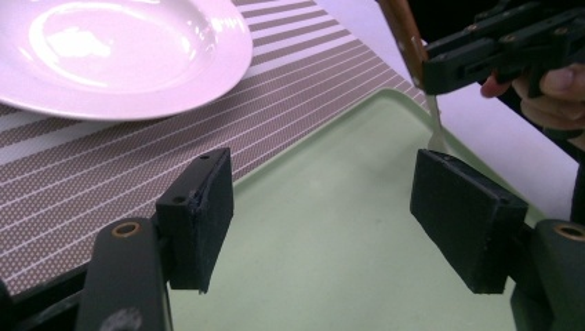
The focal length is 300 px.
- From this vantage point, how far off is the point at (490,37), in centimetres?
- 19.8 cm
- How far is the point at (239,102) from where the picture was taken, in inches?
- 10.4 in
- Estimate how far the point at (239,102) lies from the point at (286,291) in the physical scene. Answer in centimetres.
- 16.2 cm
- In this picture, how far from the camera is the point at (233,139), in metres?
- 0.240 m
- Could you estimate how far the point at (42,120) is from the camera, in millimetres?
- 191 mm
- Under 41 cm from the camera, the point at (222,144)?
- Yes
